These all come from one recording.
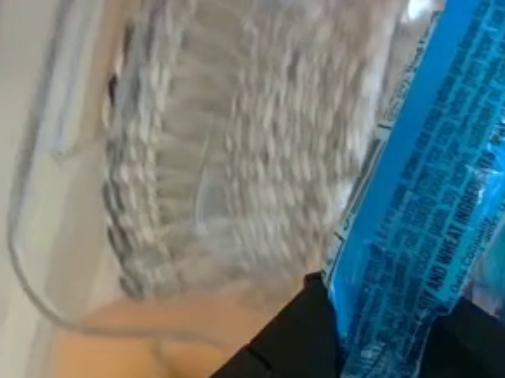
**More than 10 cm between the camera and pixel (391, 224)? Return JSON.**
{"estimate": false}

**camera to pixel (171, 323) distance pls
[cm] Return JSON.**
{"estimate_cm": 27.9}

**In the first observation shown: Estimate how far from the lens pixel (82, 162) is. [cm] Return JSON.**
{"estimate_cm": 29.7}

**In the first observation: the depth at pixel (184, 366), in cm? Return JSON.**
{"estimate_cm": 27.6}

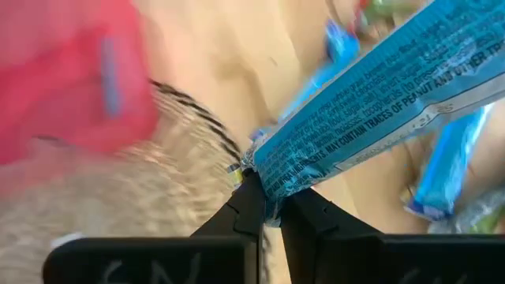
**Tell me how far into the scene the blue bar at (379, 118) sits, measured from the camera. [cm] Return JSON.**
{"estimate_cm": 6.6}

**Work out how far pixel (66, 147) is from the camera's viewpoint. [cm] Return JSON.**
{"estimate_cm": 28.9}

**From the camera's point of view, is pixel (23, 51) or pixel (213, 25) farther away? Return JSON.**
{"estimate": "pixel (23, 51)"}

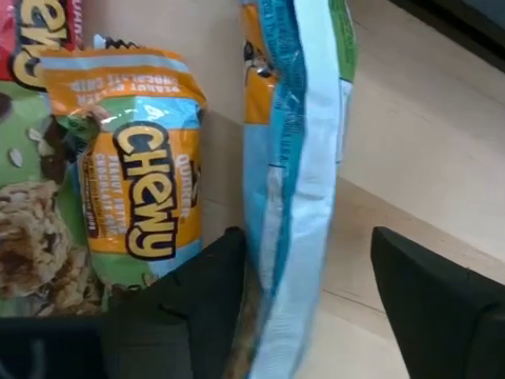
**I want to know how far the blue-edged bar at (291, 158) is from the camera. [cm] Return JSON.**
{"estimate_cm": 7.7}

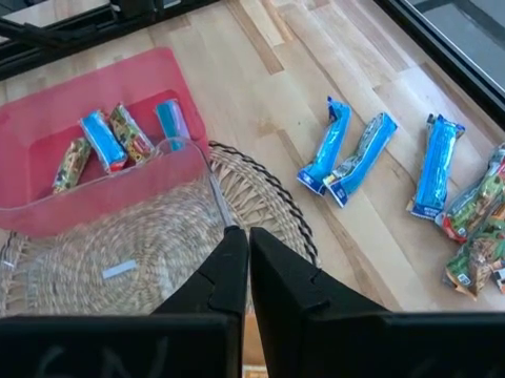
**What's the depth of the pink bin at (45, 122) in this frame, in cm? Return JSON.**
{"estimate_cm": 46.1}

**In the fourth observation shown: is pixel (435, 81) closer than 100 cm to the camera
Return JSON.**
{"estimate": true}

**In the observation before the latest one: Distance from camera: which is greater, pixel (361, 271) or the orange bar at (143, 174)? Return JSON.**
{"estimate": "pixel (361, 271)"}

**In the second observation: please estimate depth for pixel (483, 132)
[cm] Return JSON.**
{"estimate_cm": 19.9}

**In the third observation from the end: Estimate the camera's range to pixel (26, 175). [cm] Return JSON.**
{"estimate_cm": 29.6}

